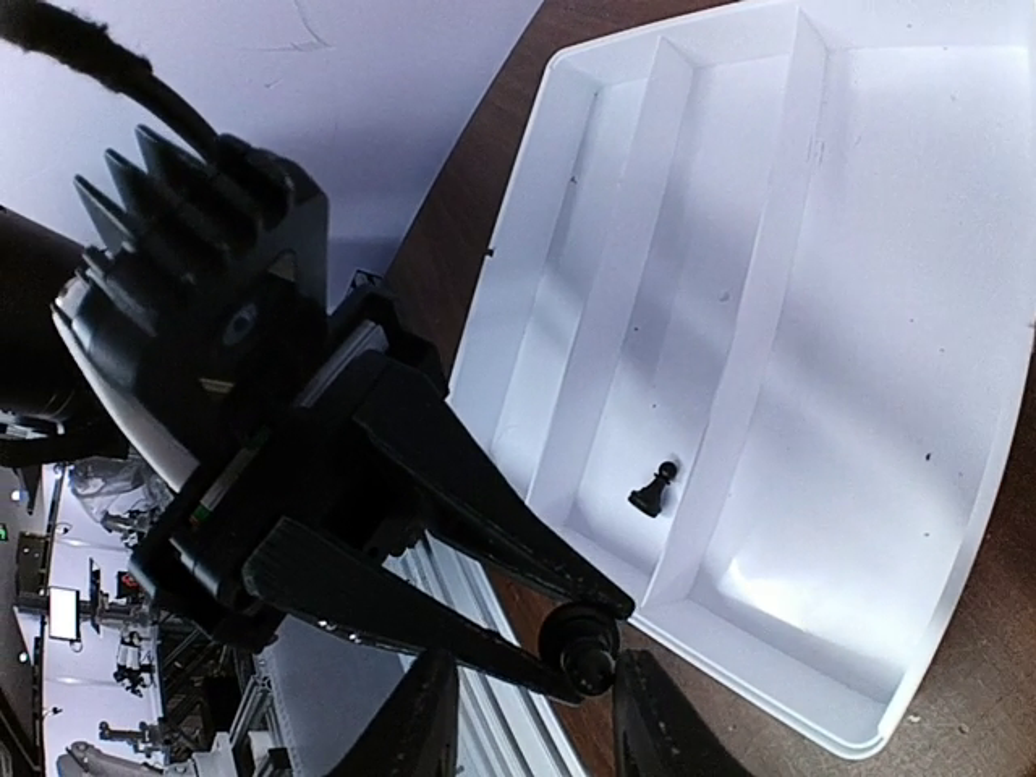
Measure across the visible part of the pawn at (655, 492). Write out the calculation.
Real span ≈ 2.4 cm
Edges: (639, 509), (678, 470)
Apparent span = √((678 - 639)² + (509 - 470)²) = 55 px
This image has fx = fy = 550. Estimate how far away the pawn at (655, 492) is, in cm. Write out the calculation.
Depth = focal length × real span / apparent span = 550 × 2.4 / 55 = 24.0 cm
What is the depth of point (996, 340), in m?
0.137
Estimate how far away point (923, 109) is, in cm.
16.1
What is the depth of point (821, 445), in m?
0.184
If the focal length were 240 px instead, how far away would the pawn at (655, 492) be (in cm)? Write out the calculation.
Depth = focal length × real span / apparent span = 240 × 2.4 / 55 = 10.5 cm
